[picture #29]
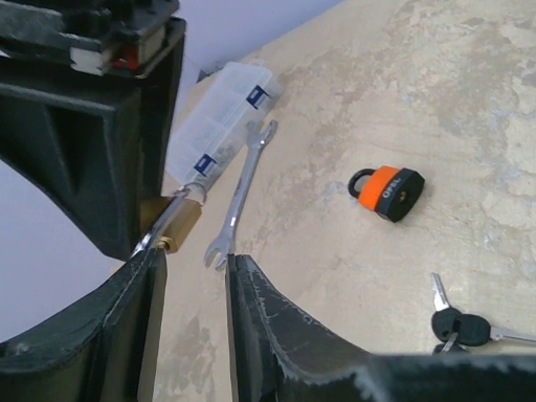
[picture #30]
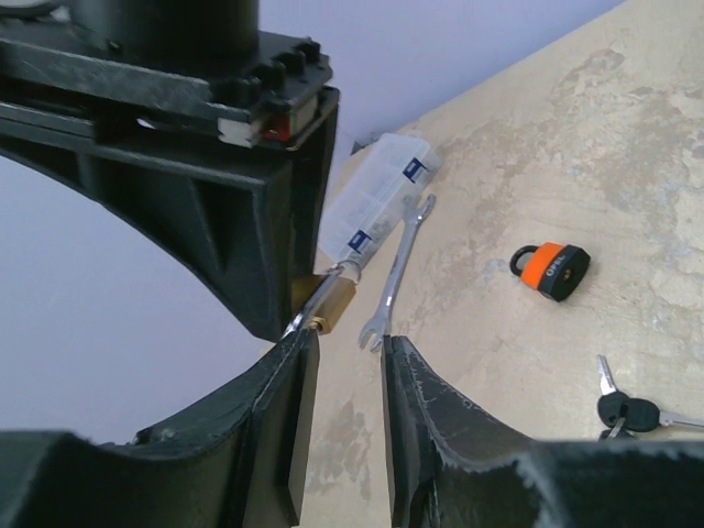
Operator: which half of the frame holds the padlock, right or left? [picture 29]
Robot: Right
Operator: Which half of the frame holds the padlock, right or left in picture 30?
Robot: Right
